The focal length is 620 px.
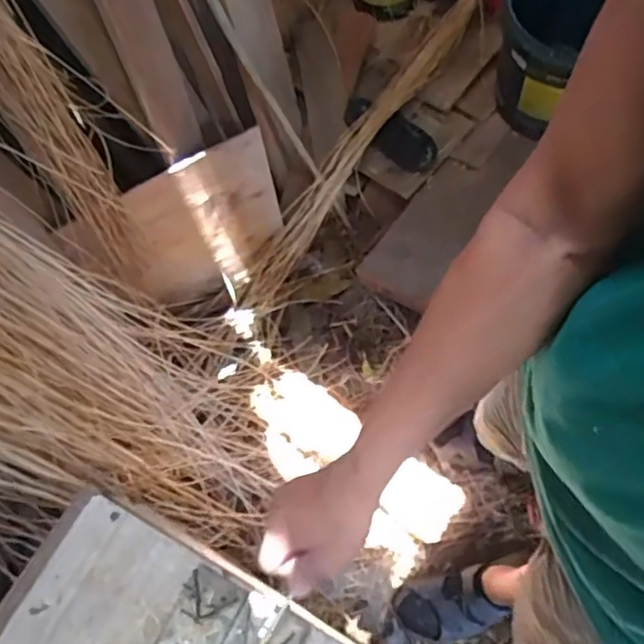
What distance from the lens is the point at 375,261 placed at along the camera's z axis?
4.260 ft

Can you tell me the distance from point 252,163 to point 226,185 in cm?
6.8

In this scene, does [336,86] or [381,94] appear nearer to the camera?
[381,94]

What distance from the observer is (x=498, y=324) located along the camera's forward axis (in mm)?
401

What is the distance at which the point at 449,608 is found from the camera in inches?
45.75

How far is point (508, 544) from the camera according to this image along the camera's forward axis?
4.039ft

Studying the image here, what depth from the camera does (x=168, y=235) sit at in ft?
4.096

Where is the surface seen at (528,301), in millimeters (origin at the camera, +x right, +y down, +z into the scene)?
(129, -13, 393)

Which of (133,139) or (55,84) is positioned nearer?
(55,84)

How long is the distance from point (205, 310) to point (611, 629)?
1061mm

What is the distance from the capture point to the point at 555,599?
580 millimetres

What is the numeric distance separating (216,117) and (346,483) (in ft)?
3.386

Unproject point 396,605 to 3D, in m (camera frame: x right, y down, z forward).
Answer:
(0.138, 0.528, 1.178)

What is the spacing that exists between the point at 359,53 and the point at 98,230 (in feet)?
2.243

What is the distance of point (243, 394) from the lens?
1.303 m

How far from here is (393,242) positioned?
4.182 ft

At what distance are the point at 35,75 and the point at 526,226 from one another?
825mm

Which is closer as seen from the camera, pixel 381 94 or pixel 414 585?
pixel 414 585

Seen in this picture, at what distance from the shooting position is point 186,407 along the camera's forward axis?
4.047 ft

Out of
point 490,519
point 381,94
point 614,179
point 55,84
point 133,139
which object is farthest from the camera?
point 381,94

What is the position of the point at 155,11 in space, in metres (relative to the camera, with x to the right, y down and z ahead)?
(-0.303, -0.566, 1.111)

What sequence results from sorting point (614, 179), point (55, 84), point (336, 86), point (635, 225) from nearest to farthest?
1. point (614, 179)
2. point (635, 225)
3. point (55, 84)
4. point (336, 86)

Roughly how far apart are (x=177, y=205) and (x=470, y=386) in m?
0.916
